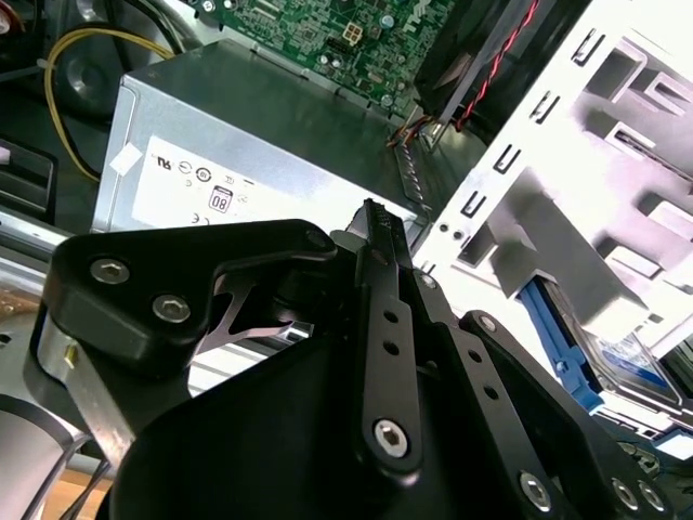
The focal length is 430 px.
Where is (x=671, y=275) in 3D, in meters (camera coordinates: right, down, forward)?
(0.304, 0.017, 0.394)

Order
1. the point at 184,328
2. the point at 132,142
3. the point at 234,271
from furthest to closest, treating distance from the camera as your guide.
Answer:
the point at 132,142 > the point at 234,271 > the point at 184,328

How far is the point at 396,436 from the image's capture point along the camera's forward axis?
6.4 cm

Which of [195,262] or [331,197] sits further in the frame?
[331,197]

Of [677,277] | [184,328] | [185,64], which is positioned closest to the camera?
[184,328]

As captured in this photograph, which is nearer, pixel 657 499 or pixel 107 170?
pixel 657 499

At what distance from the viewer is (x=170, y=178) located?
7.36 inches

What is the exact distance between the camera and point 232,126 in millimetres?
175

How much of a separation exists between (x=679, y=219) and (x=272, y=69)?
339 millimetres

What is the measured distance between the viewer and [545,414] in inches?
3.66

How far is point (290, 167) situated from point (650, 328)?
42.7 cm

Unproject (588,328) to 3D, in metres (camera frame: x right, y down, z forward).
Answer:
(0.140, 0.041, 0.245)

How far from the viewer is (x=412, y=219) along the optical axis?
0.194 m

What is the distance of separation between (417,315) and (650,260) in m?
0.360

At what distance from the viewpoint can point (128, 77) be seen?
0.542 feet

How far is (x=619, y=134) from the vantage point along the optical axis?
300 mm

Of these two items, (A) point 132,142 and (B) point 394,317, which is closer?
(B) point 394,317

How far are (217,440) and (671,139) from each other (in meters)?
0.385

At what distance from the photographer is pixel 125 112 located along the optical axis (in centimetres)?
17.2

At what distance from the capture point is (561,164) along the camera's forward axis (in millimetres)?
335

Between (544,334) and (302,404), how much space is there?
28.4cm

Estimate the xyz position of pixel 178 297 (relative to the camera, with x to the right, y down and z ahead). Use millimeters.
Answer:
(-30, 7, 77)

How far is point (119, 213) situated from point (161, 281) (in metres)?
0.140
